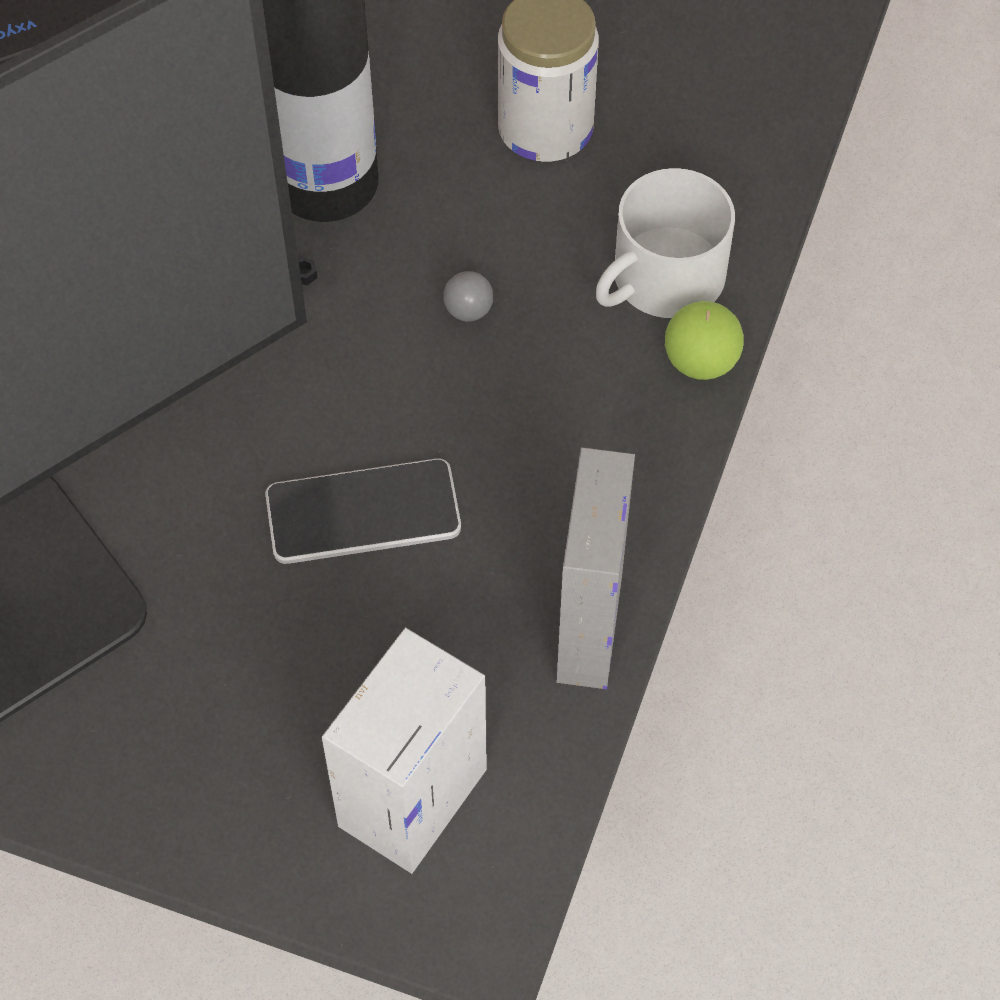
Q: If I drew a straight line from the box @ (407, 749) to the ball @ (468, 296), how long would it be?
A: 46 cm
Q: Which of the nut @ (310, 266) or the spot at pixel (247, 241) is the shorter distance from the camera?
A: the spot at pixel (247, 241)
Q: If you stretched a string from the nut @ (310, 266) straight to the spot at pixel (247, 241), how long would it be?
A: 29 cm
